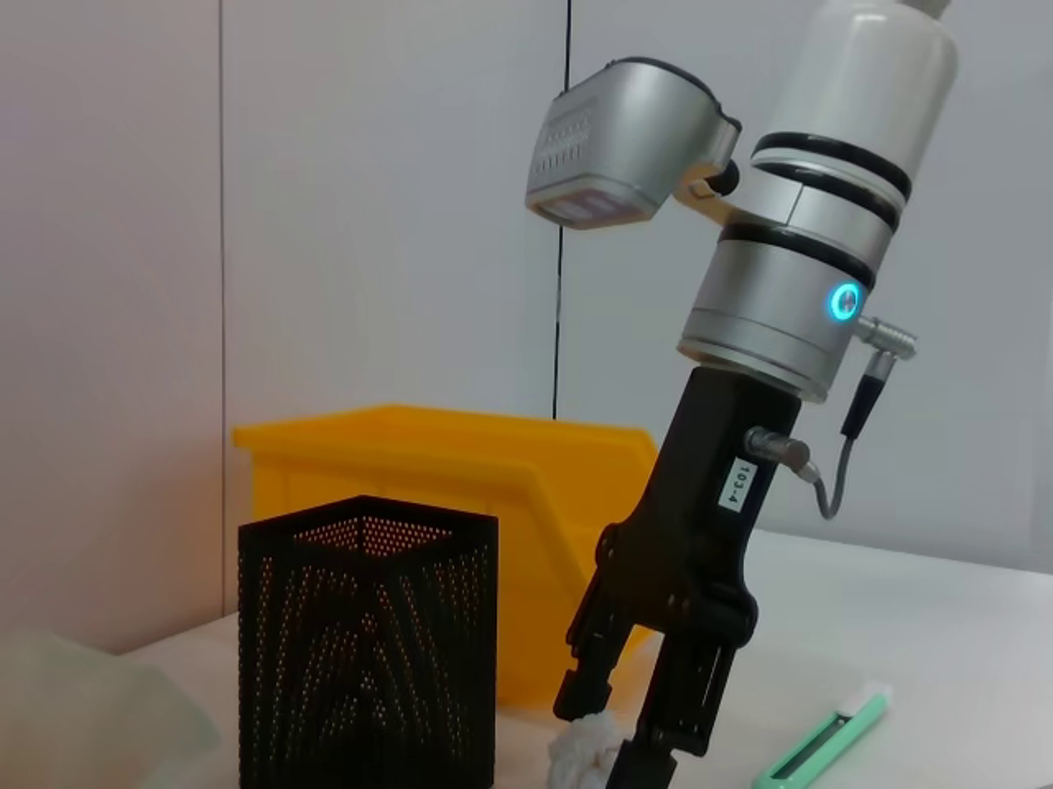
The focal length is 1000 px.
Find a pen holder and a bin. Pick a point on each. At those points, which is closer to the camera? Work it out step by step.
Pen holder: pixel (367, 620), depth: about 34.0 cm
Bin: pixel (601, 469), depth: about 57.0 cm
Depths: 34.0 < 57.0
Answer: pen holder
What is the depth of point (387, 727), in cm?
34.3
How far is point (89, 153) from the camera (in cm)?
50.5
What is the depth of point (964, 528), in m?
0.788
